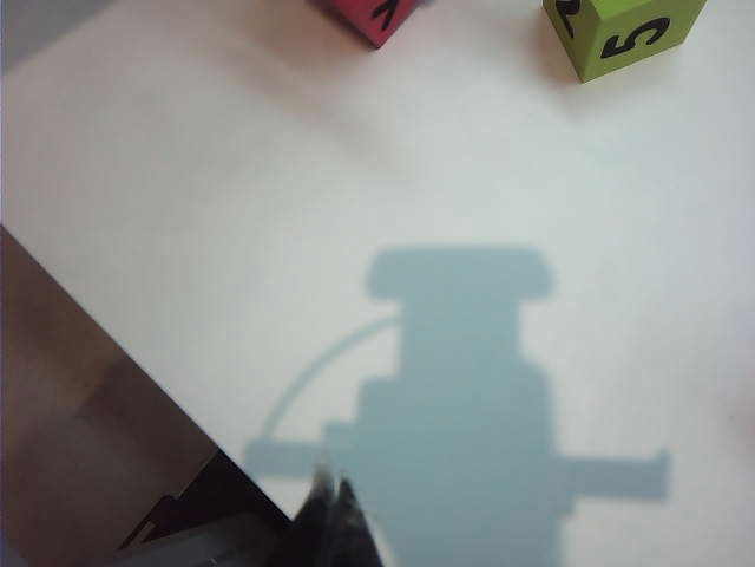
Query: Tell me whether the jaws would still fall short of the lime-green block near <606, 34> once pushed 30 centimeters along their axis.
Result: no
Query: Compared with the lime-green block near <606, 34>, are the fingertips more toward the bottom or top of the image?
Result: The fingertips are nearer the bottom of the image than the lime-green block near <606, 34>.
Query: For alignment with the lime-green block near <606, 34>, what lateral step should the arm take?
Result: Should be 10 centimeters to the right.
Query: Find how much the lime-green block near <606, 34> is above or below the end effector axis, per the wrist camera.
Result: 5 centimeters up in the wrist view.
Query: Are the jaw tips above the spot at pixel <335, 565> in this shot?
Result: Yes.
